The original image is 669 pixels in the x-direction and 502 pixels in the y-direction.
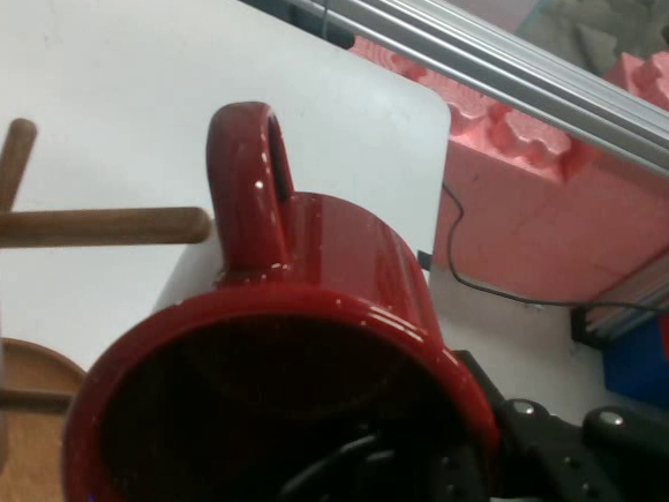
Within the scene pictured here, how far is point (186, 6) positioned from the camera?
64.6cm

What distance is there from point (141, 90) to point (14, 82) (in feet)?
0.308

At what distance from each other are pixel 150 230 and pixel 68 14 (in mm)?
492

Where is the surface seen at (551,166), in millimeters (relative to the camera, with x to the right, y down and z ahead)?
(348, -135, 1120)

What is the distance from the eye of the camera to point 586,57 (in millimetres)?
1919

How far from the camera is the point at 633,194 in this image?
1118 mm

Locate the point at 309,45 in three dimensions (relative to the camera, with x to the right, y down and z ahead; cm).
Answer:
(-2.4, -20.0, 68.1)

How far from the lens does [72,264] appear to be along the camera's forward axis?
18.92 inches

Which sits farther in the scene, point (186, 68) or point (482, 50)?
point (482, 50)

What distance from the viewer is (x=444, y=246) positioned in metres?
1.293

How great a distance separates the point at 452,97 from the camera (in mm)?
1080

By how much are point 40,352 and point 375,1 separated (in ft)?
1.985

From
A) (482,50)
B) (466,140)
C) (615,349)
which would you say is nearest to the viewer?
(482,50)

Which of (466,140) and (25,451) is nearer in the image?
(25,451)

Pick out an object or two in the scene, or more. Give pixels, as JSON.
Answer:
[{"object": "handle", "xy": [247, 172]}]

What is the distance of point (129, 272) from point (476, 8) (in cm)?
76.6

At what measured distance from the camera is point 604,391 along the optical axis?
1.356 meters

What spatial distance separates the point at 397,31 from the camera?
0.875 meters
